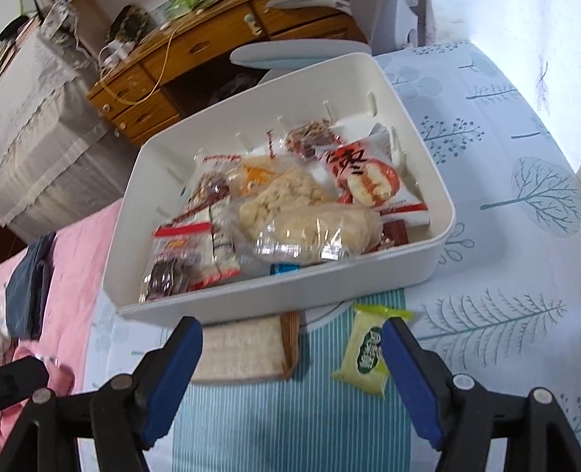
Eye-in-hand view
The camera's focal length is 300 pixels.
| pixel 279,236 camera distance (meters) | 0.196 |
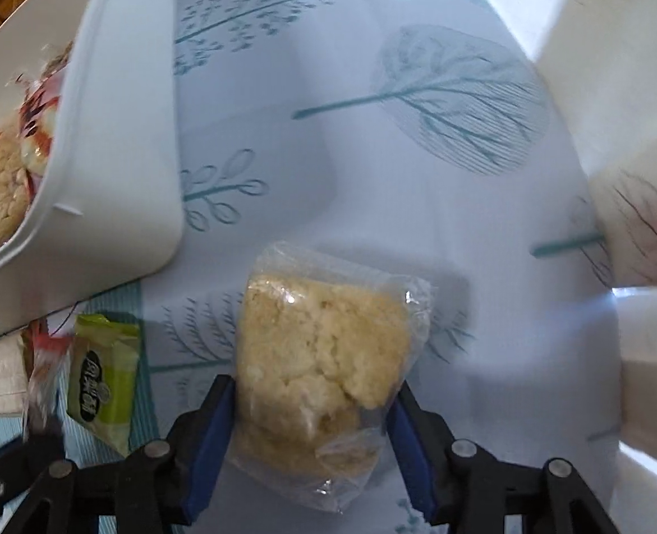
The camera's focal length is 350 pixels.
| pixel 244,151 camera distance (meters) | 0.162 |
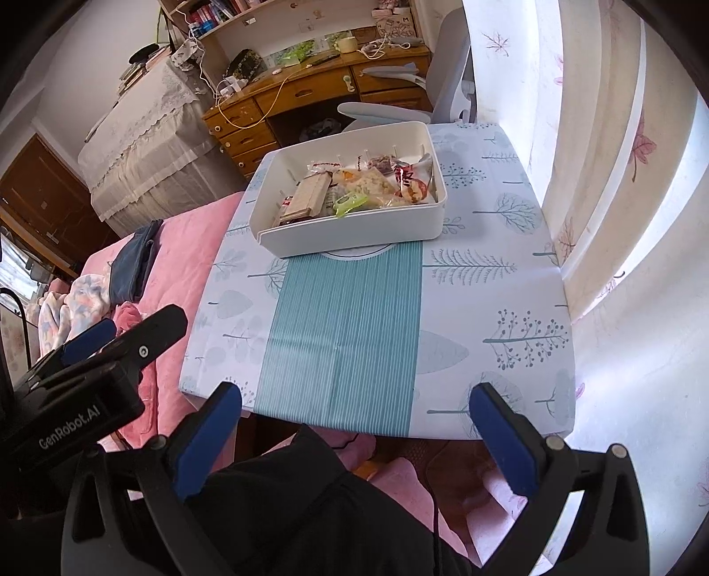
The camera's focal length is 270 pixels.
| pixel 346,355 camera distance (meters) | 0.376 |
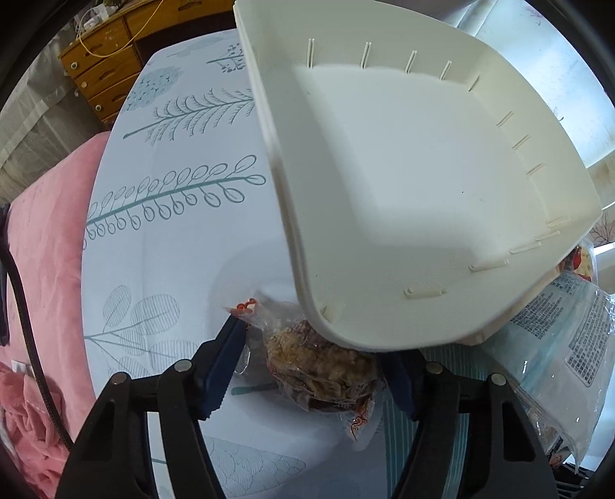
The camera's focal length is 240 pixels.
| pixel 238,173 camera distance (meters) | 0.142 |
